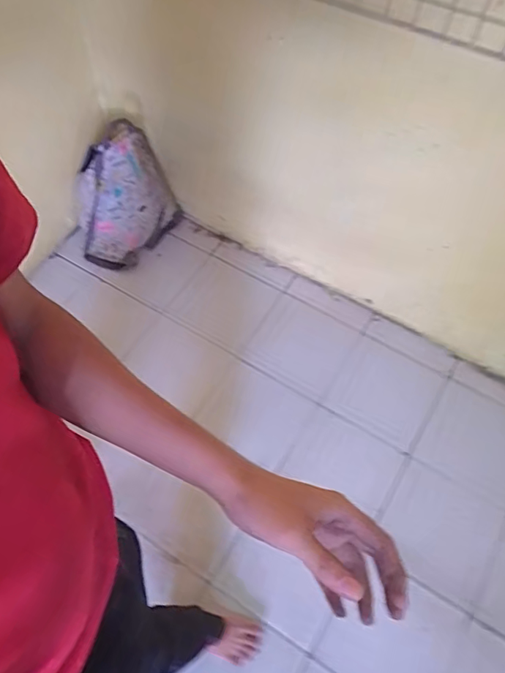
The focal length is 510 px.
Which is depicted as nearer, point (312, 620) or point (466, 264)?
point (312, 620)

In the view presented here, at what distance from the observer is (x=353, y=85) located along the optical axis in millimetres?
1170

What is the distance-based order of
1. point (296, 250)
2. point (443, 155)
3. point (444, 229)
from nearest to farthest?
point (443, 155) → point (444, 229) → point (296, 250)

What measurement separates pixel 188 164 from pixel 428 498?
4.031 feet

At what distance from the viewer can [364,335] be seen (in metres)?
1.665

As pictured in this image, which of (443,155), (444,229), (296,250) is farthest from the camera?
(296,250)

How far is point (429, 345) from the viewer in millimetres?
1643

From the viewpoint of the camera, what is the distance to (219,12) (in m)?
1.204

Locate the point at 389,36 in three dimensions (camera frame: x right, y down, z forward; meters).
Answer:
(0.266, -0.583, 1.040)

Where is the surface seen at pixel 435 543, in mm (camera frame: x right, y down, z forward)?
(489, 556, 1363)

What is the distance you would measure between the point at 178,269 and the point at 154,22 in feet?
2.298

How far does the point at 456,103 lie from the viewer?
108.2cm

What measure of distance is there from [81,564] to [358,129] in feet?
3.794

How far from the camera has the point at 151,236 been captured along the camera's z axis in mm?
1732

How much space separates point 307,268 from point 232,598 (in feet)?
3.343

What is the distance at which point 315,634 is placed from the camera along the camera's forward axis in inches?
47.38

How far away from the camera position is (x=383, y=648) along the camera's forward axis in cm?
123.1

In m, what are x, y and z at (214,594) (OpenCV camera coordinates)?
(-0.097, 0.654, 1.260)

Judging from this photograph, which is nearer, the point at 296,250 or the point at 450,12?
the point at 450,12

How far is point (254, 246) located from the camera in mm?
1755

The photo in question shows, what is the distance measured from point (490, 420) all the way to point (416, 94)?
940 millimetres

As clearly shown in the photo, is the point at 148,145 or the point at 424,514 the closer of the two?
the point at 424,514

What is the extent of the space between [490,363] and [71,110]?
1.474 metres
